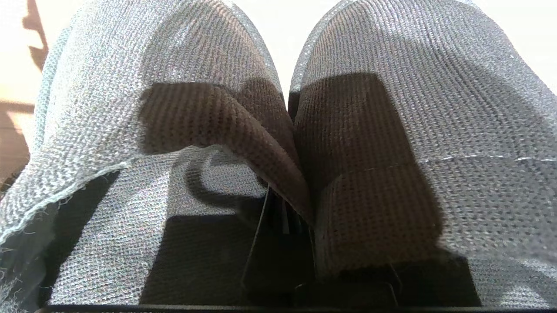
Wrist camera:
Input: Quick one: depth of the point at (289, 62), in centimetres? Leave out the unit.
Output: 38.5
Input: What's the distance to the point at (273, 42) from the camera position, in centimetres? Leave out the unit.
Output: 37.7
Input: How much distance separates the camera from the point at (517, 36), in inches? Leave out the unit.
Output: 14.6
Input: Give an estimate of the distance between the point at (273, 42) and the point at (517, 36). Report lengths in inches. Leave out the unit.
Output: 12.8
